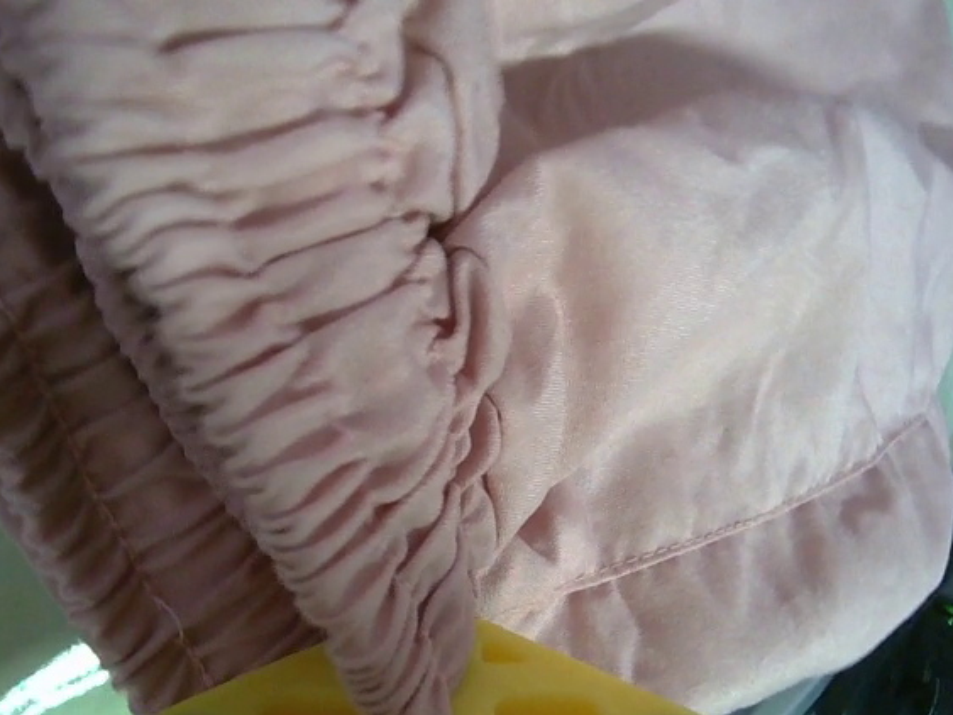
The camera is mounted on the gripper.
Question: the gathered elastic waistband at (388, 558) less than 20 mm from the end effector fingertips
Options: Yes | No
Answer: No

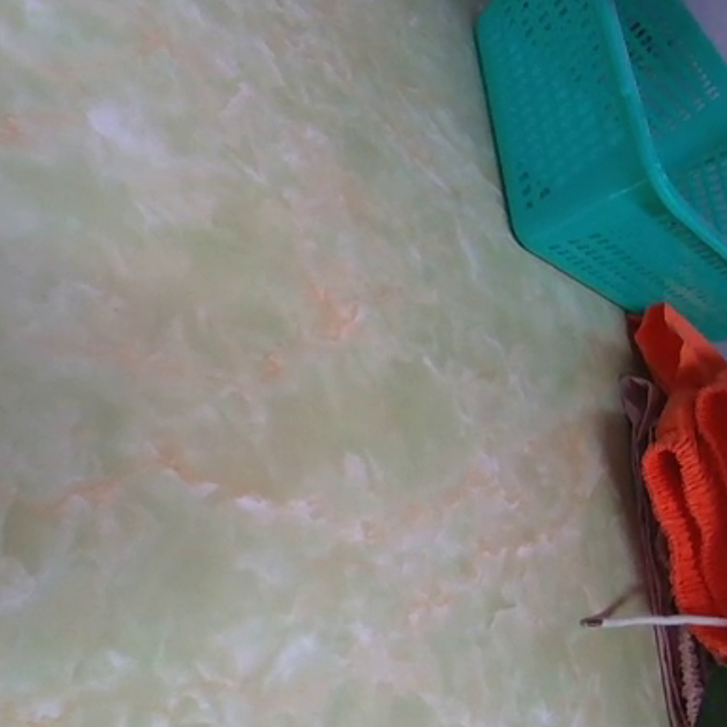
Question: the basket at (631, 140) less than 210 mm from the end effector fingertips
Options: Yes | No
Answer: No

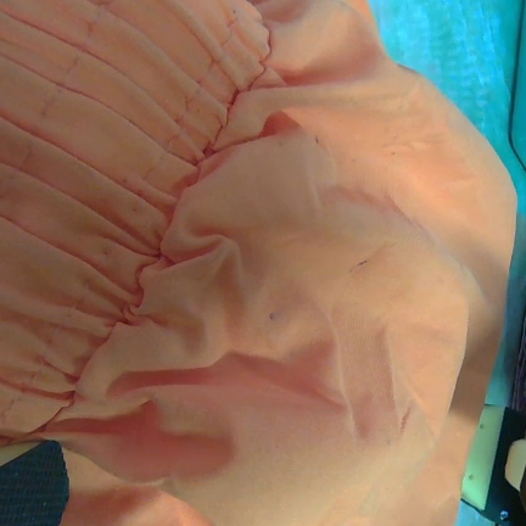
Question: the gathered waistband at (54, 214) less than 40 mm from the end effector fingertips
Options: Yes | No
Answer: No

